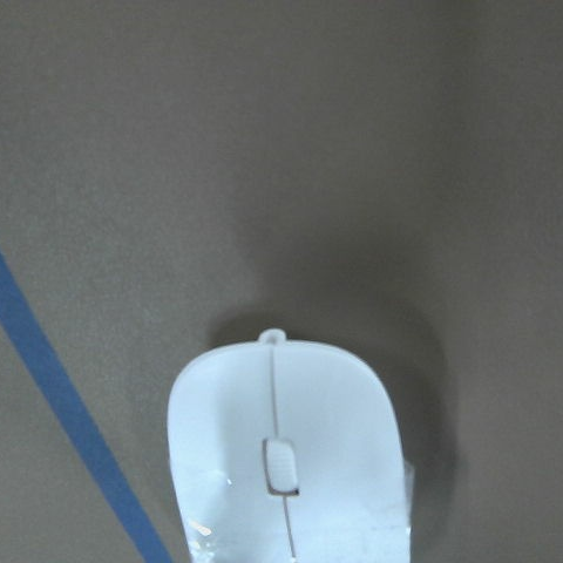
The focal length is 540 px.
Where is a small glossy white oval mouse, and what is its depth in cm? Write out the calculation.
Pixel: (289, 466)
Edge pixels: (169, 445), (400, 445)
Span in pixels = 400 - 169 = 231 px
True span ~ 5.9 cm
Depth = focal length * true span / span in pixels = 540 * 5.9 / 231 = 13.8 cm
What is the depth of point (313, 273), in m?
0.134
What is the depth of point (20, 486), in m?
0.180
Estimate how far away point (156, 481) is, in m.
0.176
